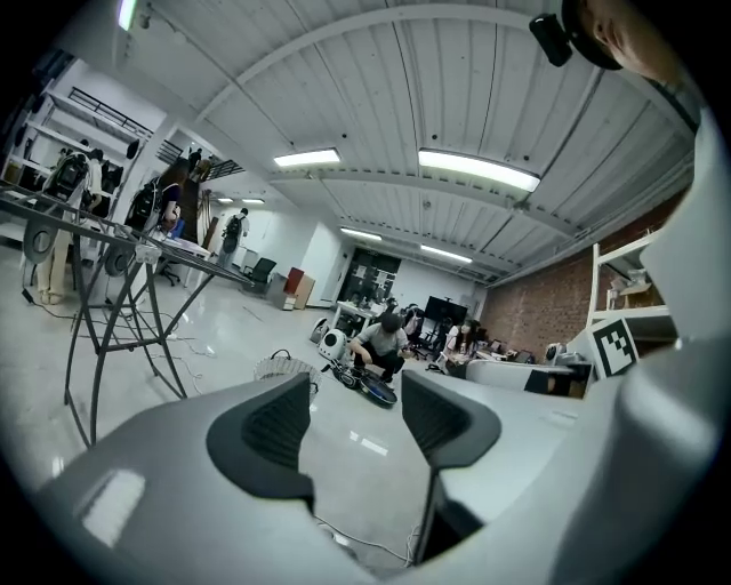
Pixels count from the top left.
When you look at this photo, can you tell me which of the two, the surface at (326, 363) or the surface at (443, 160), is positioned farther away from the camera that took it?
A: the surface at (326, 363)
B: the surface at (443, 160)

A

Okay, how far behind the surface at (501, 240) does the surface at (240, 251) sit?
A: 2.07 metres
B: 1.37 metres

A

Guess how far the surface at (383, 360) is from the lens.
A: 2.97 metres
B: 2.07 metres
C: 1.44 metres

B

I want the depth gap: how far behind the surface at (363, 337) is the surface at (395, 174)?
A: 1.43 metres
B: 0.67 metres
C: 0.32 metres
D: 3.04 metres

C

